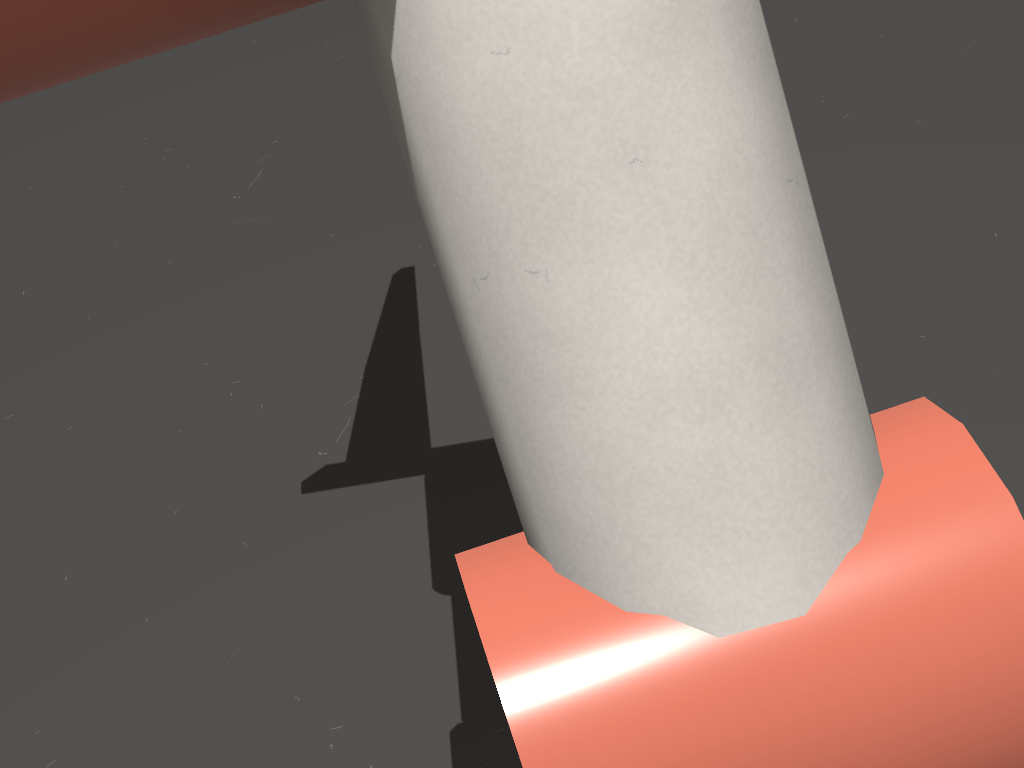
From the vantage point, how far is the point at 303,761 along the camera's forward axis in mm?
527

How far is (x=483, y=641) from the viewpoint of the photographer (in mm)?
241

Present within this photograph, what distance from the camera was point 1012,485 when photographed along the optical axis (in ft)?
1.801

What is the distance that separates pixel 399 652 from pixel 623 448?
1.088ft

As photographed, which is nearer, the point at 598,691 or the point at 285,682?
the point at 598,691

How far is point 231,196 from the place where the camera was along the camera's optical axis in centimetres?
75.8

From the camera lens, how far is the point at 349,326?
2.217 feet

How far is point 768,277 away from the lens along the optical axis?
0.230 metres

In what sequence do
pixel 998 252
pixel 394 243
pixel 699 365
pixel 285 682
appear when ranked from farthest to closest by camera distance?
1. pixel 394 243
2. pixel 998 252
3. pixel 285 682
4. pixel 699 365

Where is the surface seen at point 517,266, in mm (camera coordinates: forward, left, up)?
(228, -1, 15)

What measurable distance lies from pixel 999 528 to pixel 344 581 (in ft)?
1.189

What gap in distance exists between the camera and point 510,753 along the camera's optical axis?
0.514 m

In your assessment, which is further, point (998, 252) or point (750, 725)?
point (998, 252)

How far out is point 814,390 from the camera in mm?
235

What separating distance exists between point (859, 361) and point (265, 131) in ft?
1.032

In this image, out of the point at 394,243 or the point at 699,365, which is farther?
the point at 394,243

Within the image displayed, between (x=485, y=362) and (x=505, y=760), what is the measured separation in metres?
0.293

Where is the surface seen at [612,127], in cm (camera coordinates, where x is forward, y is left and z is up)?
(22.0, -1.3, 3.2)

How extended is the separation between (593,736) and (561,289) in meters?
0.059

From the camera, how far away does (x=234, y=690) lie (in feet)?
1.816

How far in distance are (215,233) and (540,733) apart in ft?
1.752

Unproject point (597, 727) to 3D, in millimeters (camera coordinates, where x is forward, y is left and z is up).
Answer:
(233, -11, -45)

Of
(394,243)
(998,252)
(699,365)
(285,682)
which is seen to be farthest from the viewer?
(394,243)
